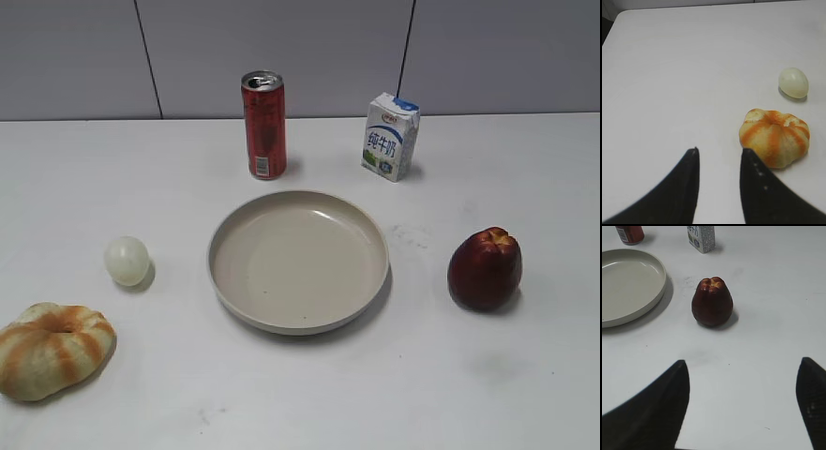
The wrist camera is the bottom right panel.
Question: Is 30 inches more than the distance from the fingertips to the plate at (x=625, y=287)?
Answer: yes

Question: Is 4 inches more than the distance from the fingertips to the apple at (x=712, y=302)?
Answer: no

